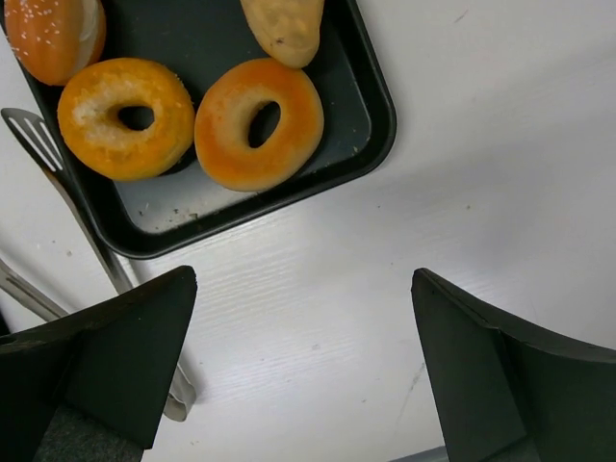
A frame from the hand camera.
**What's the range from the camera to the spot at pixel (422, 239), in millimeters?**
The spot at pixel (422, 239) sits about 295 millimeters away.

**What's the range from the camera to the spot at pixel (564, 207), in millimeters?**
The spot at pixel (564, 207) sits about 285 millimeters away.

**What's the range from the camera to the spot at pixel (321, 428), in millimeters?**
The spot at pixel (321, 428) sits about 322 millimeters away.

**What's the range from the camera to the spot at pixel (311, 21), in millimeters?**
The spot at pixel (311, 21) sits about 233 millimeters away.

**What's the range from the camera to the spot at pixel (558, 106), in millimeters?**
The spot at pixel (558, 106) sits about 276 millimeters away.

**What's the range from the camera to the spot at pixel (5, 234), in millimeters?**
The spot at pixel (5, 234) sits about 316 millimeters away.

